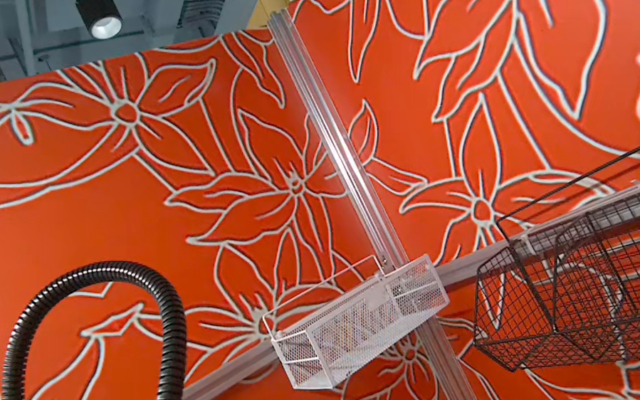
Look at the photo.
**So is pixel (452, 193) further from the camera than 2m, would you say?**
No

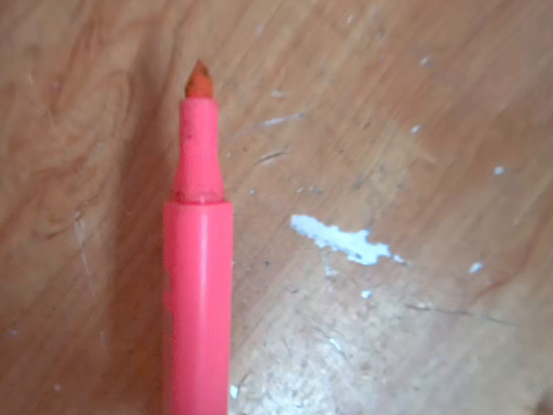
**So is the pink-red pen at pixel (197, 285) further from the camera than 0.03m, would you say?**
Yes

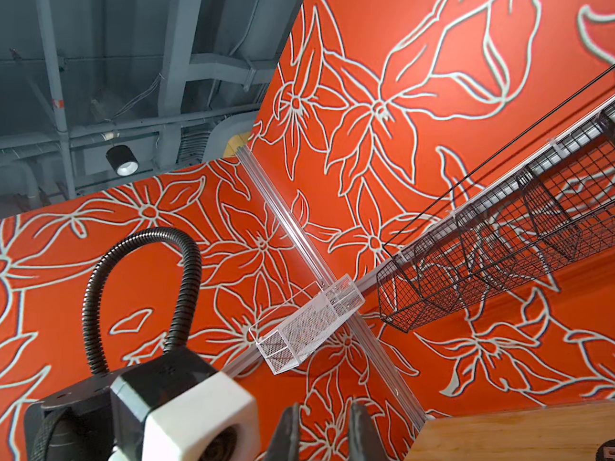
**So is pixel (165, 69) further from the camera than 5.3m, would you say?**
No

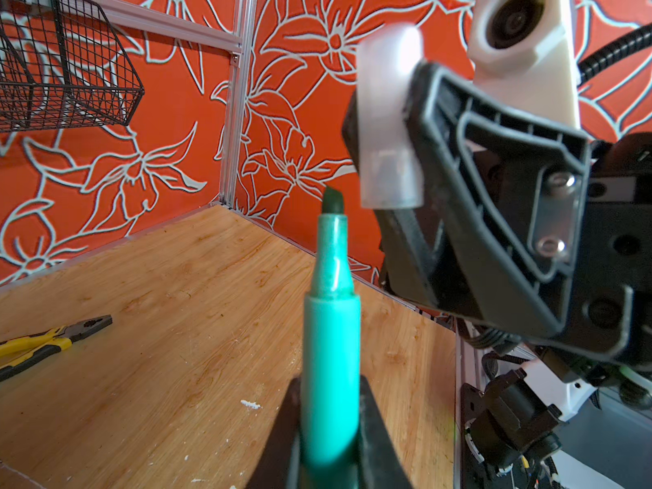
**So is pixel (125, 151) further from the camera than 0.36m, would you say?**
Yes

